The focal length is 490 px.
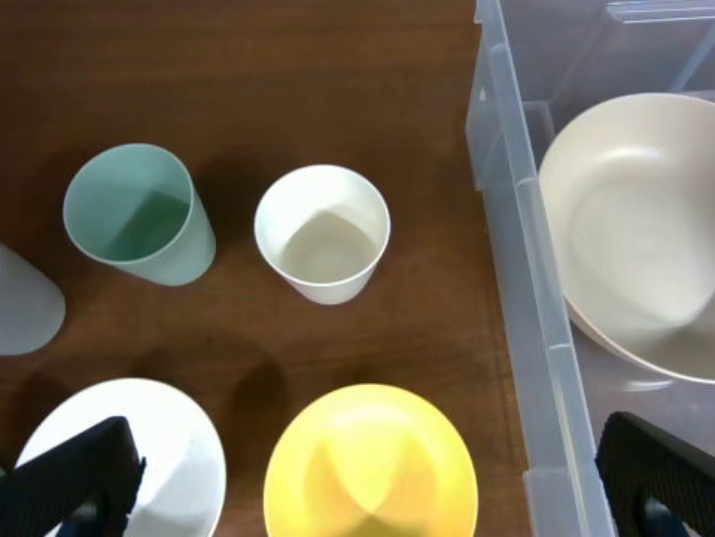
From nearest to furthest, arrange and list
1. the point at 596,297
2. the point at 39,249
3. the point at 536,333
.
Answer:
the point at 536,333 < the point at 596,297 < the point at 39,249

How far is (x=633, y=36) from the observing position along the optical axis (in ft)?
1.063

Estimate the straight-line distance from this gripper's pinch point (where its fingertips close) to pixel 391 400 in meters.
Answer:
0.202

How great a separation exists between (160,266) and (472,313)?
211 mm

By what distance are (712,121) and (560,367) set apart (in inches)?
10.00

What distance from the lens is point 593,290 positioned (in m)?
0.347

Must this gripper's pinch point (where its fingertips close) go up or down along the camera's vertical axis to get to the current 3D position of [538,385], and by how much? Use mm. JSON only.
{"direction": "down", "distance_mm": 32}

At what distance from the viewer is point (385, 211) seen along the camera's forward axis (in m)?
0.279

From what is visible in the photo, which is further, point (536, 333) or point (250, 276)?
point (250, 276)

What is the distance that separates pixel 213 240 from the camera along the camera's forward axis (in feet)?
1.155

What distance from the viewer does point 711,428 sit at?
31.7 cm

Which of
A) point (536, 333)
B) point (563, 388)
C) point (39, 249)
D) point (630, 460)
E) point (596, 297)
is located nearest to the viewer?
point (630, 460)

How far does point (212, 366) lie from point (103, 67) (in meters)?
0.280

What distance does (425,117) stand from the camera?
401 millimetres

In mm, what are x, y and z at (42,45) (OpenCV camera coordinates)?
(-276, -195, 430)

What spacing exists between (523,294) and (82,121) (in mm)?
372

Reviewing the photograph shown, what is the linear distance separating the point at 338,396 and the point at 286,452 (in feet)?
0.148

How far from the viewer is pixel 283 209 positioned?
30.9 centimetres

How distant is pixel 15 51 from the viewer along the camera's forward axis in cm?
42.8

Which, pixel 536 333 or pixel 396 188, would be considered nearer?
pixel 536 333

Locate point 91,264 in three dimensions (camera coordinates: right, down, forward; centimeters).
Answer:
(-19.7, -0.3, 36.3)

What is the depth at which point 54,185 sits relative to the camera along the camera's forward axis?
0.385 meters

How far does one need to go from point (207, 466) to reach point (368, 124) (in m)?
0.278

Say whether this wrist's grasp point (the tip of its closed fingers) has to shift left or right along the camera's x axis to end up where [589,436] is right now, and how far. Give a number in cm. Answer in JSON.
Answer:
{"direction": "right", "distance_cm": 9.3}

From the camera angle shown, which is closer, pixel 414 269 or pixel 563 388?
pixel 563 388

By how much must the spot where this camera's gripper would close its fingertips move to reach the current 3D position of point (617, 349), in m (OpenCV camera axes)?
(0.146, 0.012, 0.175)

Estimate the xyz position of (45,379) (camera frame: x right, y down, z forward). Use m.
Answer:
(-0.214, 0.076, 0.337)
